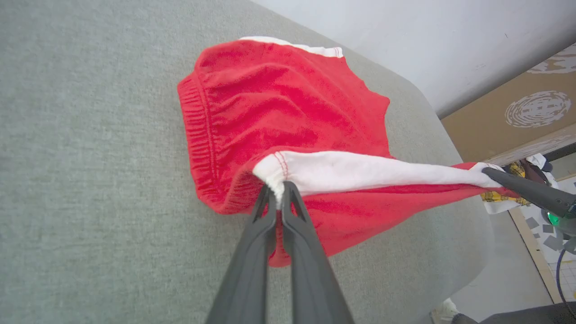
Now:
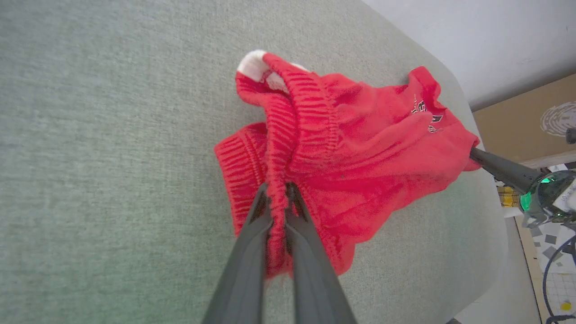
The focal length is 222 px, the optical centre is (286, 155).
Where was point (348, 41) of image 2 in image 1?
hidden
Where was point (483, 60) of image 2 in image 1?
[440, 71]
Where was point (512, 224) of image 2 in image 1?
[508, 219]
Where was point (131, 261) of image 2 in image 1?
[172, 222]
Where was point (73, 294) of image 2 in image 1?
[134, 244]
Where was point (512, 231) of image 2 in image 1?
[509, 225]
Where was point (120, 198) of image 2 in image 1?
[162, 179]
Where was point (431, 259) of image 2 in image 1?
[410, 232]
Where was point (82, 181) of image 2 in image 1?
[136, 168]
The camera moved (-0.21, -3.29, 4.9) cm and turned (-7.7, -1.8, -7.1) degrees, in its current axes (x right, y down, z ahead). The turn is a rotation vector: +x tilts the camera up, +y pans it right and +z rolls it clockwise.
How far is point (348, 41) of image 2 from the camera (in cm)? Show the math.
Same point in image 1: hidden, so can't triangulate
Depth by eye ≈ 22.9 cm
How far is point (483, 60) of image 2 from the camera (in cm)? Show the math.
Same point in image 1: (440, 71)
Lens distortion: too large to triangulate
Depth by eye ≈ 67.3 cm
